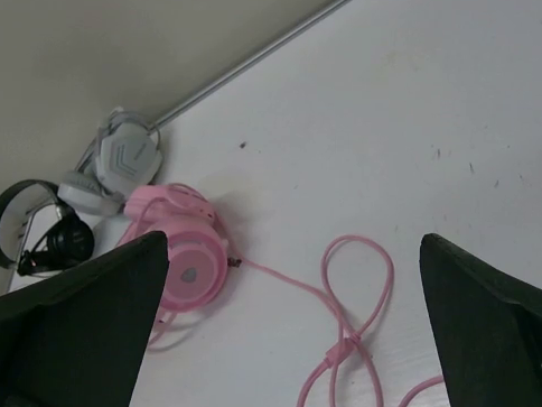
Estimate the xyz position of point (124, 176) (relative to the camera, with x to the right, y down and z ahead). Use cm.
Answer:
(-20.9, -3.9, 64.9)

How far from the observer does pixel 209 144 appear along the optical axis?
653 mm

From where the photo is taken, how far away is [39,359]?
8.5 cm

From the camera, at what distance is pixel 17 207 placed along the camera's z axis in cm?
101.9

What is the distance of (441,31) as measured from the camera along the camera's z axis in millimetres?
464

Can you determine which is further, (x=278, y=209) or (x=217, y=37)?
(x=217, y=37)

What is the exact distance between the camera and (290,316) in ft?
1.445

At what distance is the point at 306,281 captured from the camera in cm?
44.5

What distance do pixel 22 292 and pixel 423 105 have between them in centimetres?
41.9

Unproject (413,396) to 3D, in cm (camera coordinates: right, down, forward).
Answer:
(11.1, 14.9, 33.6)

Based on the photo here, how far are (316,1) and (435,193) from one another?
1.286ft

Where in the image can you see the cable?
(355, 348)

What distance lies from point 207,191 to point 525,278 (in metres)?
0.409

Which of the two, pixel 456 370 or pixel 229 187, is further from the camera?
pixel 229 187

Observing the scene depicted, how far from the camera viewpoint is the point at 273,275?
1.559 ft

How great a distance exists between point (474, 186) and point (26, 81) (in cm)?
70.7

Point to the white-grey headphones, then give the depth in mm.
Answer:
(119, 156), 650 mm

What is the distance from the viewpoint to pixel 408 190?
0.413m

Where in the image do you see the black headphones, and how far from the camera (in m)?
(72, 241), 0.696 m

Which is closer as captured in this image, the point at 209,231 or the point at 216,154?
the point at 209,231
